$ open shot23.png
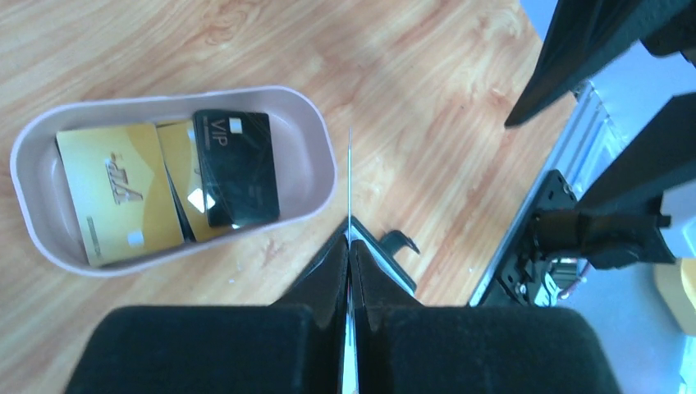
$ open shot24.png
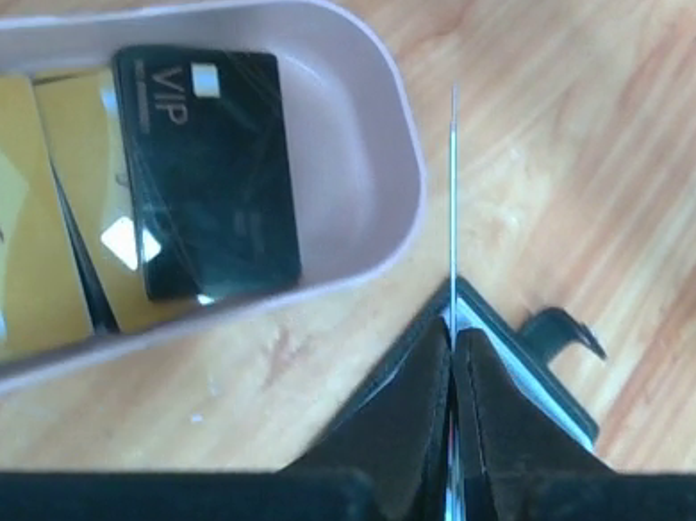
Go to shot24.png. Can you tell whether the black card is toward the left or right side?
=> Left.
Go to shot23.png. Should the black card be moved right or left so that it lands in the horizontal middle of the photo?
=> Right.
